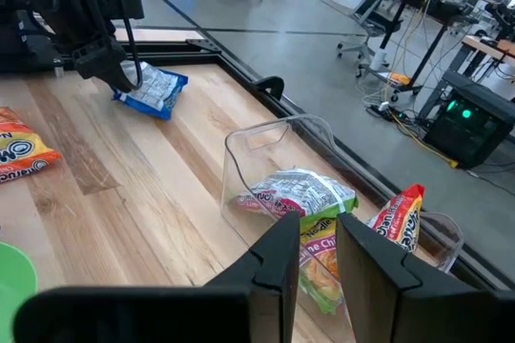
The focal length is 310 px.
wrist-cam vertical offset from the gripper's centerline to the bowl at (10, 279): down: 0.117 meters
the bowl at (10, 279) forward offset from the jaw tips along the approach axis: 0.112 meters
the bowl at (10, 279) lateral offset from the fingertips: left: 0.243 meters
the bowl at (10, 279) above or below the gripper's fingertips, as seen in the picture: below
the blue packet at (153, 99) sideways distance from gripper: left: 0.221 meters
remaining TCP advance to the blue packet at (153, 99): 0.388 meters
